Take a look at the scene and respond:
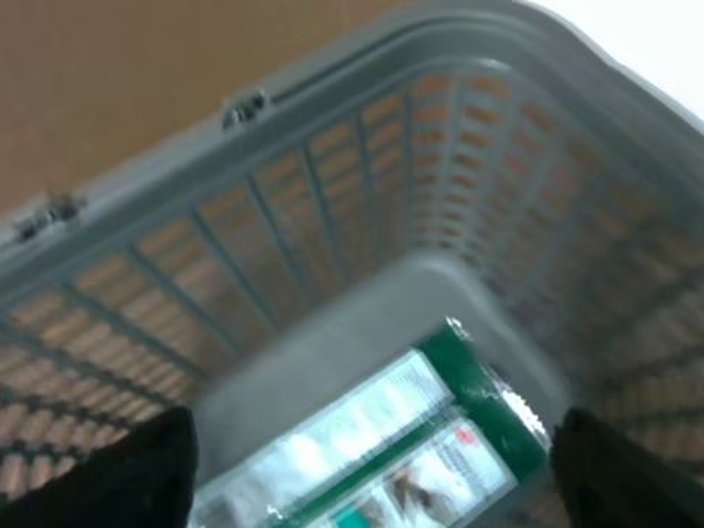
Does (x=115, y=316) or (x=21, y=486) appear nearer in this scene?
(x=115, y=316)

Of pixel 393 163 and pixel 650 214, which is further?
pixel 393 163

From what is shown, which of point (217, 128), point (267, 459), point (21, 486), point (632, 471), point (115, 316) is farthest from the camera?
point (267, 459)

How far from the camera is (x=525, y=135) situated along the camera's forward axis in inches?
11.46

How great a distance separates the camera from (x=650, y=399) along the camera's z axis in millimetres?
311

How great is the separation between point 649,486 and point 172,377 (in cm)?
35.9

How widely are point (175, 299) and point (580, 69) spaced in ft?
0.87

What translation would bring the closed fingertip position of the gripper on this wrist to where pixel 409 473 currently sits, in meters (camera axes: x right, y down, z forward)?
(0.043, 0.132, 0.281)

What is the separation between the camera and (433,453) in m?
0.38

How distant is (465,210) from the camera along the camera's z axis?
0.39 m

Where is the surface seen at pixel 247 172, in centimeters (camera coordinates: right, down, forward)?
(-5.6, -4.9, 25.8)

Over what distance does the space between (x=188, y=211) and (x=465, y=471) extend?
0.939 feet

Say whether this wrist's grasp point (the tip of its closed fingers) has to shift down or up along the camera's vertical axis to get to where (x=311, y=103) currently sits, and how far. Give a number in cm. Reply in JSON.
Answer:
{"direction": "up", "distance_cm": 11.8}

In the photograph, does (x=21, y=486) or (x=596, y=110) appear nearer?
(x=596, y=110)

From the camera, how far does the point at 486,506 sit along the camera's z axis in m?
0.36

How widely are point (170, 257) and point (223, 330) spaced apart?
0.11 metres

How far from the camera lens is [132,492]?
0.07m

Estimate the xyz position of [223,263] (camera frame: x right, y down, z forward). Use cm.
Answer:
(-8.0, -0.1, 30.4)

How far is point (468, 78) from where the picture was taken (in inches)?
11.21

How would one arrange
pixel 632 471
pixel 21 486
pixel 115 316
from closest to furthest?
pixel 632 471 → pixel 115 316 → pixel 21 486

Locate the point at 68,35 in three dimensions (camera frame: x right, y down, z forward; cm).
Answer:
(-18.3, -14.8, 31.5)

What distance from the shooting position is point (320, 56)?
0.797 feet

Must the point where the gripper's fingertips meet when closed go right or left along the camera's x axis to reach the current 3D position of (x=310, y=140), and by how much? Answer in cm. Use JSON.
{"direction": "left", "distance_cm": 2.7}

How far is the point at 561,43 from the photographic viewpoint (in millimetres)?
244

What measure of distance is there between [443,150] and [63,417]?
0.32 meters

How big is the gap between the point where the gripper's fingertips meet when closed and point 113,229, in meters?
0.19

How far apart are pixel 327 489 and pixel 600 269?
0.26 m
